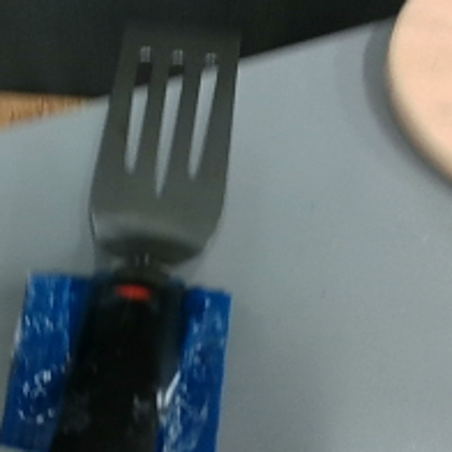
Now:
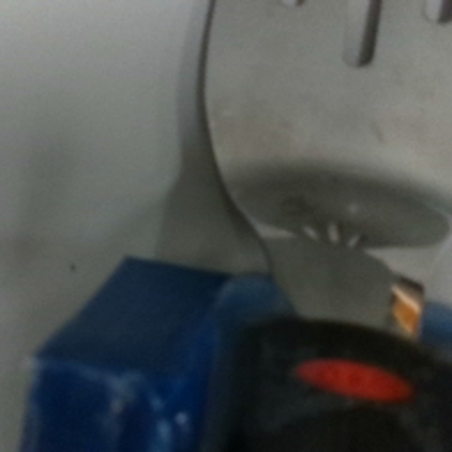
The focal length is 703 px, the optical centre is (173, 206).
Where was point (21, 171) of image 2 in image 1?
[8, 246]
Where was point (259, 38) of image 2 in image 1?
[116, 185]
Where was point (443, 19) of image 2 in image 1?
[194, 177]
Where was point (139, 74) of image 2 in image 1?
[63, 202]
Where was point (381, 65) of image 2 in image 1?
[168, 196]
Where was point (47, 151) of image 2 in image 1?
[20, 236]
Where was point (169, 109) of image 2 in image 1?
[77, 217]
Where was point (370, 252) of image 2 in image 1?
[158, 270]
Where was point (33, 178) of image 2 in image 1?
[13, 249]
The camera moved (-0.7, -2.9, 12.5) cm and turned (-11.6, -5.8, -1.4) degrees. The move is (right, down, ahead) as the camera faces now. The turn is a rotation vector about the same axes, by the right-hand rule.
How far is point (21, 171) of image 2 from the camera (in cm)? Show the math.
Match in image 1: (8, 246)
Lens distortion: small
With the camera's turn undone = (8, 246) rotated by (11.6, 5.8, 1.4) degrees = (81, 100)
Disparity in y = 100 - 171 = -71 px
Pixels from centre = 100 - 206 = -106 px
Depth = (focal length * move down - pixels from centre * move ahead) / disparity = (703 * (-2.9) - (-106) * 12.5) / (-71) = (-2038.7 - (-1325)) / (-71) = -713.7 / (-71) = 10.1 cm
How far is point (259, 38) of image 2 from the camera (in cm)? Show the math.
Match in image 1: (116, 185)
Lens distortion: small
With the camera's turn undone = (116, 185) rotated by (11.6, 5.8, 1.4) degrees = (189, 39)
Disparity in x = 189 - 259 = -70 px
Pixels from centre = 189 - 173 = 16 px
Depth = (focal length * move right - pixels from centre * move ahead) / disparity = (703 * (-0.7) - 16 * 12.5) / (-70) = (-492.1 - 200) / (-70) = -692.1 / (-70) = 9.9 cm
